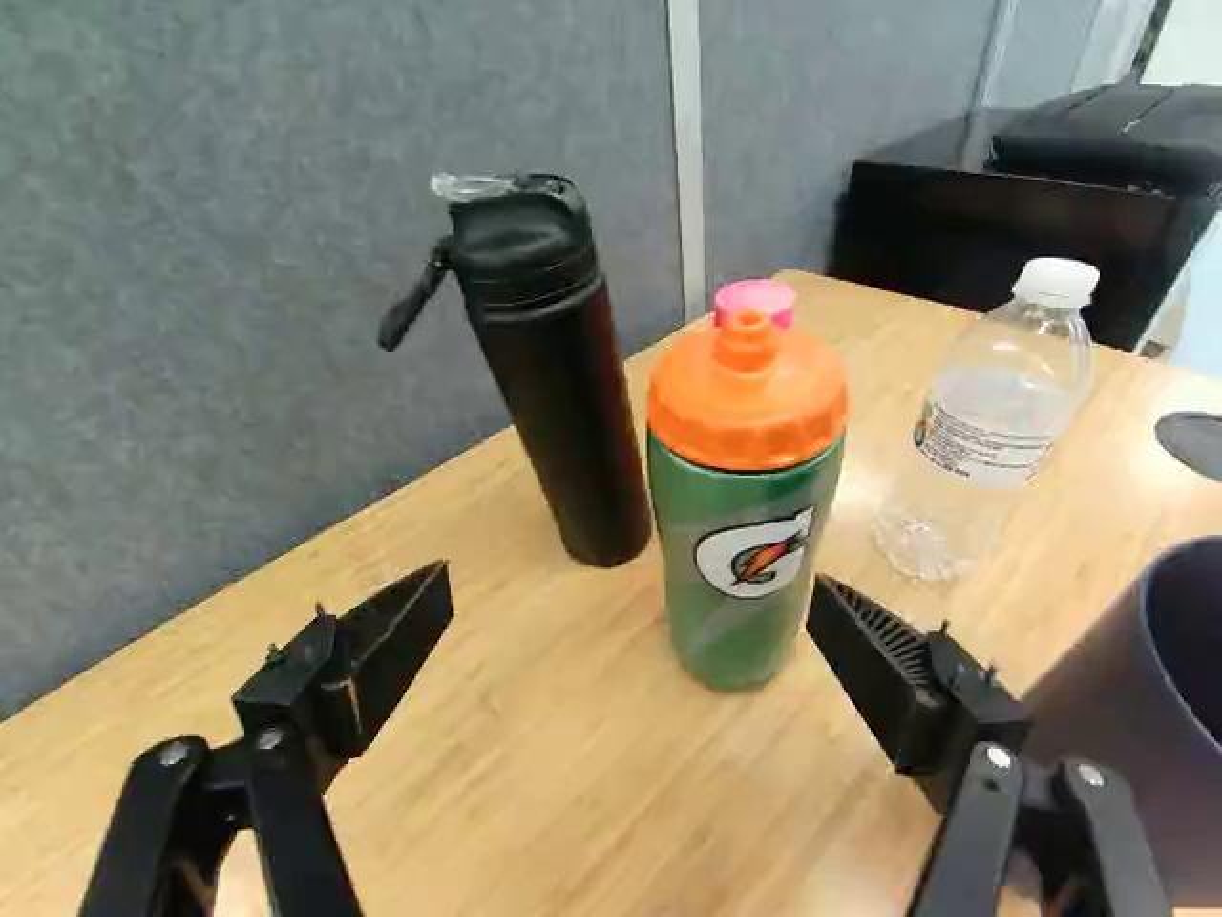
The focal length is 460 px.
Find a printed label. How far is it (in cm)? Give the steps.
Location: (978, 449)
Edges: (970, 480), (984, 428)
Apparent size = sqrt((984 - 970)^2 + (480 - 428)^2) = 54 px
True size: about 3.0 cm
Depth = focal length * true size / apparent size = 460 * 3.0 / 54 = 25.6 cm
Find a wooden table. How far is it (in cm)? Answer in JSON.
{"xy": [518, 767], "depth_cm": 26.3}
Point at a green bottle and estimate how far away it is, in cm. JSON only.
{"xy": [736, 640], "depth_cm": 22.9}
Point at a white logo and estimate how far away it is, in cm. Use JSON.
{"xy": [755, 554], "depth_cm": 17.4}
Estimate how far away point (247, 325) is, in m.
0.339
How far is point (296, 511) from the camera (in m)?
0.423
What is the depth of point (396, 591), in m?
0.154
